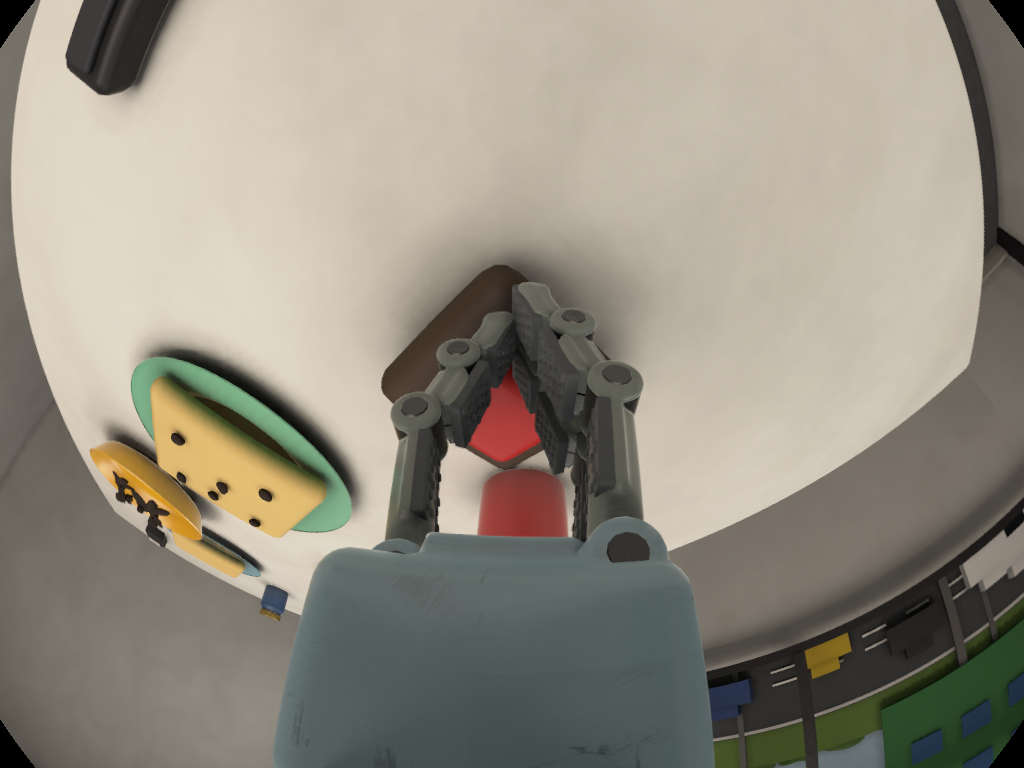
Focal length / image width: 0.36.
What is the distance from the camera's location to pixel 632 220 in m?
0.17

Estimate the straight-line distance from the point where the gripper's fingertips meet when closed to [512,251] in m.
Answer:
0.07

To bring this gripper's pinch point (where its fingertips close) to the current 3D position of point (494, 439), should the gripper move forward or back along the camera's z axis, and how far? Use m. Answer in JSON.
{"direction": "forward", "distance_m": 0.049}

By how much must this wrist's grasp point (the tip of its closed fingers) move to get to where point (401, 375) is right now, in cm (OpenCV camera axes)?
(-6.0, 1.2, 4.7)

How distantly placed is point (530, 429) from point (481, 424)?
2.5 centimetres

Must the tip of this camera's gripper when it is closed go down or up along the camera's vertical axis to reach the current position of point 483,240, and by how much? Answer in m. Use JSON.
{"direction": "up", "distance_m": 0.057}

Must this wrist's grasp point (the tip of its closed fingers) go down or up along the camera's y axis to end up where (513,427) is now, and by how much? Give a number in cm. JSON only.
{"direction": "down", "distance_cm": 3.9}

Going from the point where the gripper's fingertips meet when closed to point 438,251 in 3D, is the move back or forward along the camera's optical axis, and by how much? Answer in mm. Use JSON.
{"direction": "forward", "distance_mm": 39}

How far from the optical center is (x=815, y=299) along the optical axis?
7.25 inches

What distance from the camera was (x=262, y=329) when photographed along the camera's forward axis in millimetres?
219

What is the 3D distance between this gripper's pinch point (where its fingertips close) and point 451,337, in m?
0.04

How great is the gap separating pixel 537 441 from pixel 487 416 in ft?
0.11

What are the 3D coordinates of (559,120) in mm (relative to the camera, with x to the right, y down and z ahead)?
(22, -119, 137)

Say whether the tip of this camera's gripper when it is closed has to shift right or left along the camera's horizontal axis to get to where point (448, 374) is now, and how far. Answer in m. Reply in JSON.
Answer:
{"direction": "left", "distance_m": 0.022}

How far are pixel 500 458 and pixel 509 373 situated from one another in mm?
61

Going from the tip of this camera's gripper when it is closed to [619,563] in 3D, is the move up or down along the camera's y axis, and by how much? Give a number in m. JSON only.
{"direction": "down", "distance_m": 0.047}

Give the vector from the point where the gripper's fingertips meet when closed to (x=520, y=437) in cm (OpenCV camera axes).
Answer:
(0.3, 4.5, 4.7)

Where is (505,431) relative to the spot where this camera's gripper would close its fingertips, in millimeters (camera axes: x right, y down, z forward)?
(-5, 41, 44)

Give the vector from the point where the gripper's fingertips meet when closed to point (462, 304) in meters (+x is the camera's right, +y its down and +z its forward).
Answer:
(-0.024, -0.019, 0.020)

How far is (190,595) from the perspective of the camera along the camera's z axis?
1.63m
